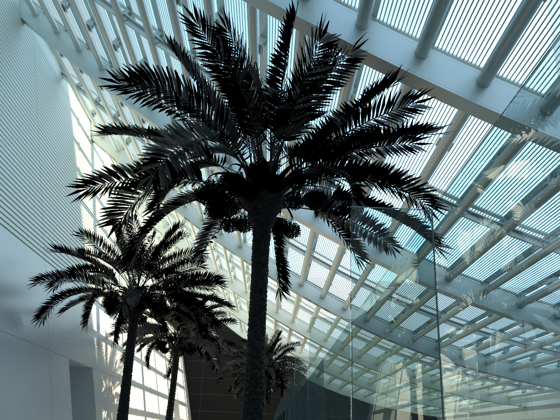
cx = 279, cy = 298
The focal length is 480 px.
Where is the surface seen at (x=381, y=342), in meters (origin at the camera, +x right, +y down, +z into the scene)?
(0.58, 0.25, 2.72)

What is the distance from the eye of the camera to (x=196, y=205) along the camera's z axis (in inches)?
766

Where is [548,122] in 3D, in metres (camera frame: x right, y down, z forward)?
(0.97, -0.64, 1.72)

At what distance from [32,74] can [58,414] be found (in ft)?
33.4

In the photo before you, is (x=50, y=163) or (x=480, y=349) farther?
(x=50, y=163)

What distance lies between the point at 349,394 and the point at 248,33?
6506 mm

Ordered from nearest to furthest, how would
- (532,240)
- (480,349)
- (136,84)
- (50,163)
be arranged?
(532,240), (480,349), (136,84), (50,163)

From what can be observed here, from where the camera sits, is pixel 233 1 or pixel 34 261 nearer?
pixel 233 1

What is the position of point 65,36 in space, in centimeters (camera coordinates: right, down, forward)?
(-636, -776, 1413)

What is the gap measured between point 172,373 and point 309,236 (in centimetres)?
741

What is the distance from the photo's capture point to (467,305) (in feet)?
7.73

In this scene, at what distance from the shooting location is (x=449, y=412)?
253cm

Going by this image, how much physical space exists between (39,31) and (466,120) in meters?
13.1

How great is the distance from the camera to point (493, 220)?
2122mm

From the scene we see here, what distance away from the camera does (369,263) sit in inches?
112

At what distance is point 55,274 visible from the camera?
10901mm

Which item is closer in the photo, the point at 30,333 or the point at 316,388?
the point at 316,388

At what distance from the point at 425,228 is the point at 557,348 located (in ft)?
4.76

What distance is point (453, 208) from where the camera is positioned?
260cm

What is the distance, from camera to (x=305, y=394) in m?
8.22

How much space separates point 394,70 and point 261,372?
466cm

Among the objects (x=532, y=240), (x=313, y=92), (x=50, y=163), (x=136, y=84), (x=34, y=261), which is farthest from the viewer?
(x=50, y=163)

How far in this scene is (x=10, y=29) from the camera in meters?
13.4
